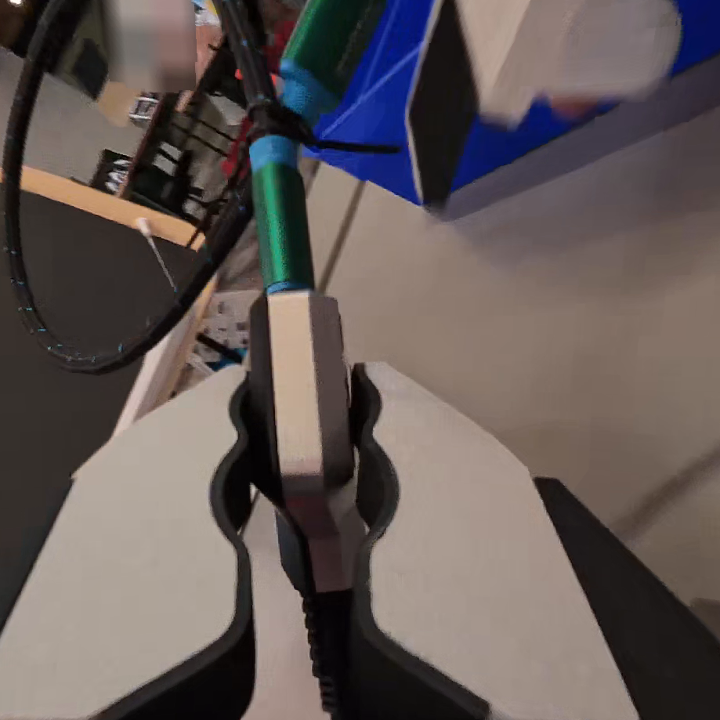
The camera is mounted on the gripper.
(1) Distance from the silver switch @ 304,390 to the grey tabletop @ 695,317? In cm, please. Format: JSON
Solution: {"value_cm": 20.5}
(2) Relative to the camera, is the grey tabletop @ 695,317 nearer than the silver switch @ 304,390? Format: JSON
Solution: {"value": false}
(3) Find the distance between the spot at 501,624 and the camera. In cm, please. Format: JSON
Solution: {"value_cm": 7.1}
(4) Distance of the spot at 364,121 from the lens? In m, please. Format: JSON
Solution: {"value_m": 0.412}
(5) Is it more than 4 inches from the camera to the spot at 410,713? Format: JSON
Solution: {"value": false}
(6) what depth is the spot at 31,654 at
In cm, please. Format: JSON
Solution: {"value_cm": 6.3}
